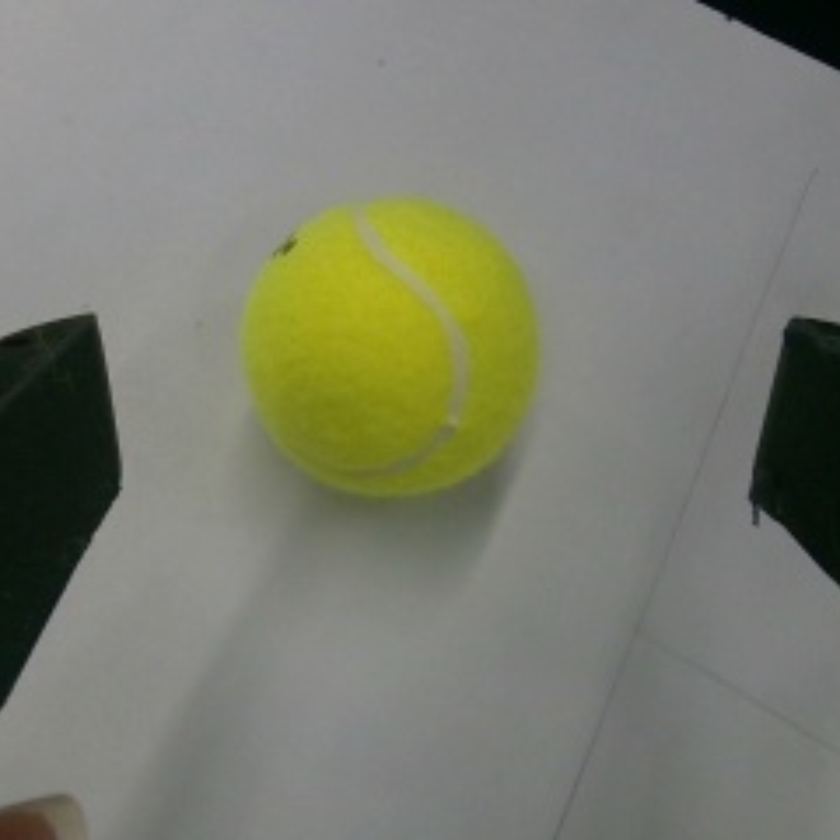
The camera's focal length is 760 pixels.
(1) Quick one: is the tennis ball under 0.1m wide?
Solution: Yes.
